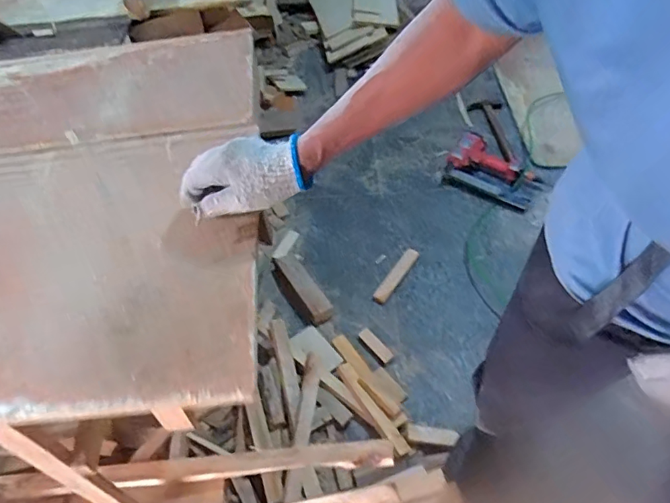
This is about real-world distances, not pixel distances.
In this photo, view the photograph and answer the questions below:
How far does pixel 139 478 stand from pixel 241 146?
2.417 ft

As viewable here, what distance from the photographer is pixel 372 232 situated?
1.601 metres

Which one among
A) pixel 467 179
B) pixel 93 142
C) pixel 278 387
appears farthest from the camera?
pixel 467 179

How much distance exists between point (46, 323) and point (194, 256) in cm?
16.8

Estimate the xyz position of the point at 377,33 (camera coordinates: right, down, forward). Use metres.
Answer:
(0.172, -0.878, 1.991)

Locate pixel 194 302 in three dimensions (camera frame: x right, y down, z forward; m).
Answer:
(-0.153, 0.055, 0.538)

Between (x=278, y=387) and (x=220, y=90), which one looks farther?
(x=278, y=387)

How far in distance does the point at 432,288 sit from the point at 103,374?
1133 mm

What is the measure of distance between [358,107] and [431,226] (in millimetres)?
1128

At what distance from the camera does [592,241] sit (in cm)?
50.1

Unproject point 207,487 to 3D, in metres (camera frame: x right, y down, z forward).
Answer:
(-0.244, 0.451, 0.947)

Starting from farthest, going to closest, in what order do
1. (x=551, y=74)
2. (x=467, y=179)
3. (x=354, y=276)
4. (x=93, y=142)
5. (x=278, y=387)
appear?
(x=551, y=74) → (x=467, y=179) → (x=354, y=276) → (x=278, y=387) → (x=93, y=142)

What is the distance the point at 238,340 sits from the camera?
0.501 meters

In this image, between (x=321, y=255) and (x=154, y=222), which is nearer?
(x=154, y=222)

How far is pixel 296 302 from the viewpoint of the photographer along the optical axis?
4.720ft

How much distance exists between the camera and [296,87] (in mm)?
2004

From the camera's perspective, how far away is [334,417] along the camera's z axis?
1.215m

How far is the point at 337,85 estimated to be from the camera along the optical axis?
1961 mm

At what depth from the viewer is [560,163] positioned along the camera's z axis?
173.8 centimetres

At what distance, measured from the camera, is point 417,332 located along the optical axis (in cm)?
140.3

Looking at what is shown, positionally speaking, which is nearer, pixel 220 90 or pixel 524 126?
pixel 220 90

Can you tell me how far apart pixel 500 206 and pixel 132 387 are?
4.549 ft

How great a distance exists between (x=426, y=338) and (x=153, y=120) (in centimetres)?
92.9
